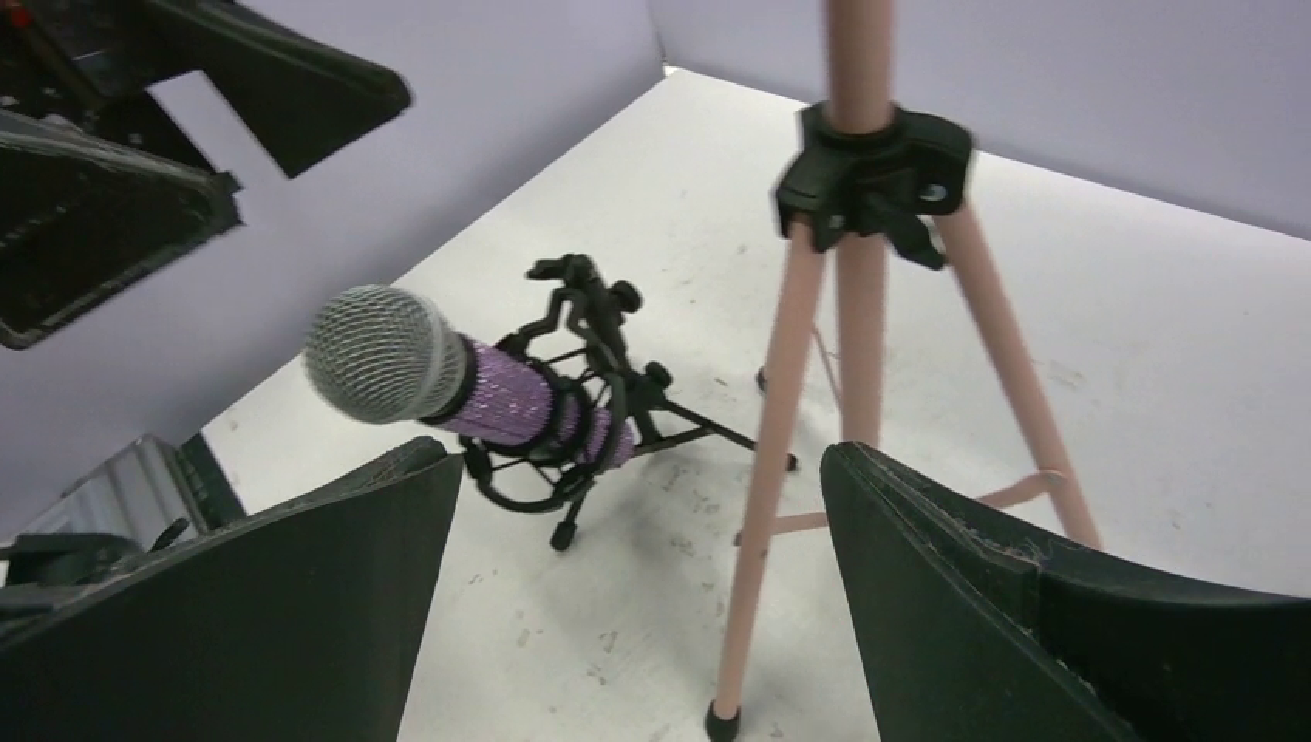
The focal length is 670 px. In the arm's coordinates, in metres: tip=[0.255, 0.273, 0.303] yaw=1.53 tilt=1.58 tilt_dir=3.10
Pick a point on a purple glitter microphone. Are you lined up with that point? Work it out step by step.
Purple glitter microphone: pixel (398, 370)
Going straight down, the gripper lands: below the picture
Offset right in the picture ≈ -0.095 m
Offset up in the picture ≈ 0.069 m
Picture right, in the arm's axes = (cos(yaw), sin(yaw)) = (cos(1.53), sin(1.53)) = (0.041, 0.999)
Picture up, in the arm's axes = (-sin(yaw), cos(yaw)) = (-0.999, 0.041)
Move = offset right · picture right + offset up · picture up = -0.095 · (0.041, 0.999) + 0.069 · (-0.999, 0.041) = (-0.073, -0.092) m
Target = tip + move = (0.255, 0.273) + (-0.073, -0.092) = (0.182, 0.181) m
Distance to move = √((-0.073)² + (-0.092)²) = 0.117 m
Lined up (within 0.02 m)? 0.117 ≥ 0.02, so no
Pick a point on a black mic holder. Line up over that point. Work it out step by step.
Black mic holder: pixel (599, 302)
Going straight down, the gripper lands: below the picture
Offset right in the picture ≈ -0.059 m
Offset up in the picture ≈ 0.195 m
Picture right, in the arm's axes = (cos(yaw), sin(yaw)) = (cos(1.53), sin(1.53)) = (0.041, 0.999)
Picture up, in the arm's axes = (-sin(yaw), cos(yaw)) = (-0.999, 0.041)
Move = offset right · picture right + offset up · picture up = -0.059 · (0.041, 0.999) + 0.195 · (-0.999, 0.041) = (-0.197, -0.051) m
Target = tip + move = (0.255, 0.273) + (-0.197, -0.051) = (0.058, 0.222) m
Distance to move = √((-0.197)² + (-0.051)²) = 0.203 m
Already lined up (within 0.02 m)? 0.203 ≥ 0.02, so no
